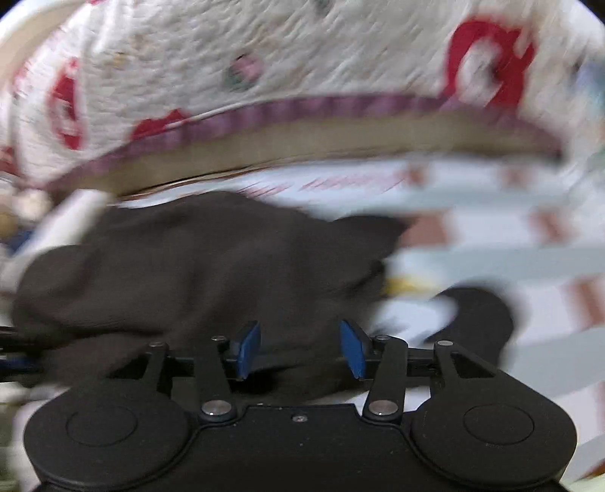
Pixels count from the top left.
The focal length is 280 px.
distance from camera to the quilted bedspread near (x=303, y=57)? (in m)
0.38 m
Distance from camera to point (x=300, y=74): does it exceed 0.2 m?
yes
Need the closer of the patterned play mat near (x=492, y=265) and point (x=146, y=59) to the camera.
the patterned play mat near (x=492, y=265)
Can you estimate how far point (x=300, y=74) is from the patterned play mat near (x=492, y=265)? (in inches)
16 in
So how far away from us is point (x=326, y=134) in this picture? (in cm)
48 cm
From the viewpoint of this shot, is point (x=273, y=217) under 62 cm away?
yes
